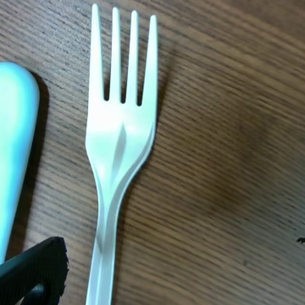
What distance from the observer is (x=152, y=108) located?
0.371 feet

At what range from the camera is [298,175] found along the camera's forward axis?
116 mm

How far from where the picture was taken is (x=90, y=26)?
4.42 inches

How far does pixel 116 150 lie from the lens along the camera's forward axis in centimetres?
11.6

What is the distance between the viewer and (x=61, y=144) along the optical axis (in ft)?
0.397

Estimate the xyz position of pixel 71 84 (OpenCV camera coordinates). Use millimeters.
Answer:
(-32, -27, 117)

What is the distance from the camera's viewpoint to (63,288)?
9.8 centimetres

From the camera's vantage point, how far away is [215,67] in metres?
0.111

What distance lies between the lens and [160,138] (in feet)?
0.385

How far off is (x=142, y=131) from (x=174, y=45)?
3.7 centimetres

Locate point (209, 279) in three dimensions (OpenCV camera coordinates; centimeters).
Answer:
(2.7, 6.0, 12.6)

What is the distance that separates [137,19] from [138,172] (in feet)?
0.202

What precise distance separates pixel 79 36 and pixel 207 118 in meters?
0.061
